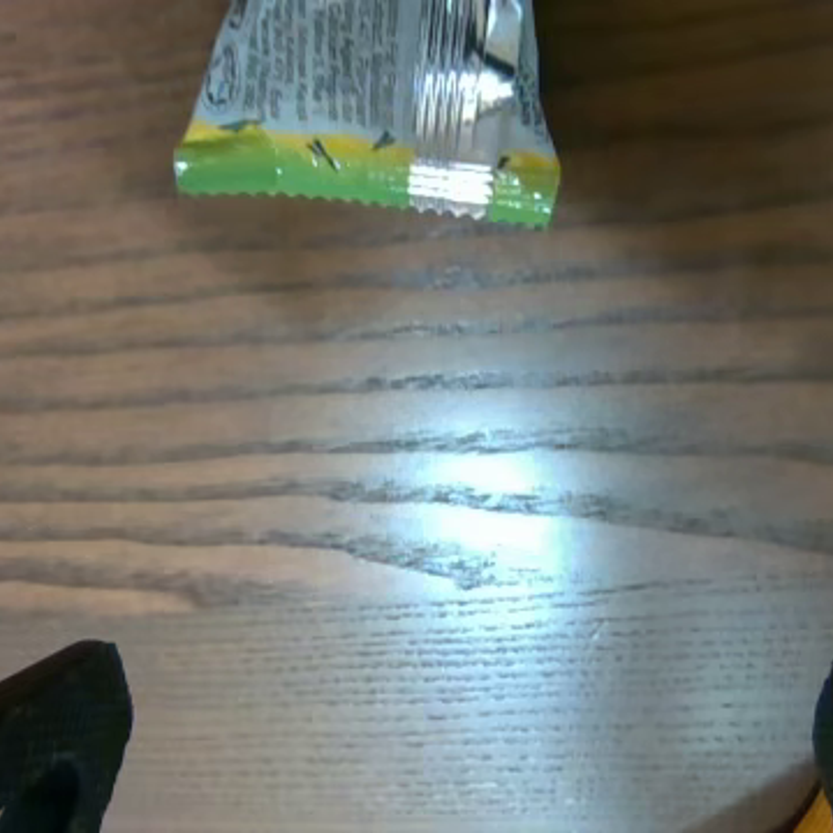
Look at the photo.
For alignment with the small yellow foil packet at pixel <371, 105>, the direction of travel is left.
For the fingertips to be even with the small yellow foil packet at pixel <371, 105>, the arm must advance 4 centimeters.
